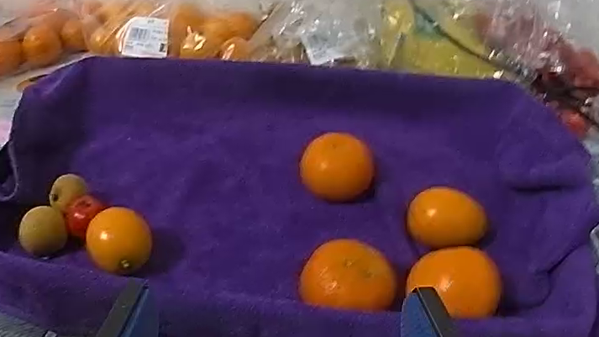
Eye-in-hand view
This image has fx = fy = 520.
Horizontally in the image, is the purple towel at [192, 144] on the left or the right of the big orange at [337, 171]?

left

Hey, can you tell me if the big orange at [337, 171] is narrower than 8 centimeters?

Yes.

